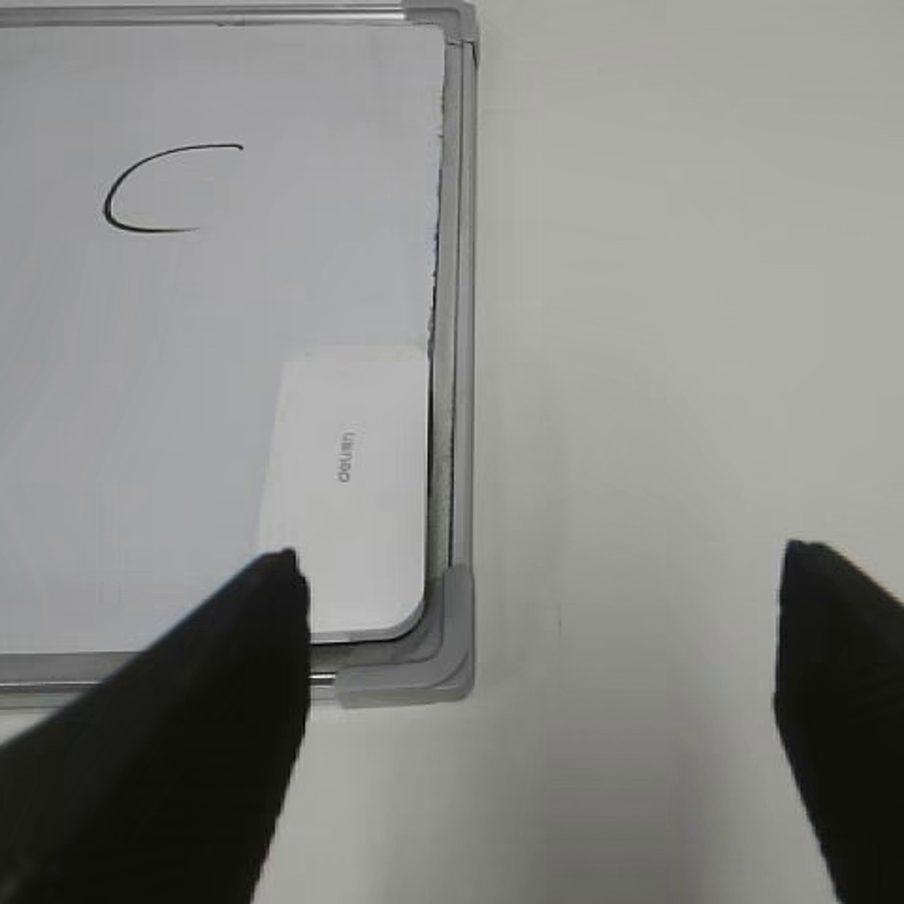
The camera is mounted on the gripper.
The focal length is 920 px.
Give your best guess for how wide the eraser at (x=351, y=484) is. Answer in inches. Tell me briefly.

From the image, the width of the eraser at (x=351, y=484) is estimated at 2.6 in.

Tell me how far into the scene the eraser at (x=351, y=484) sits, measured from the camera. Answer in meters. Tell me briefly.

In this image, the depth of the eraser at (x=351, y=484) is roughly 0.359 m.

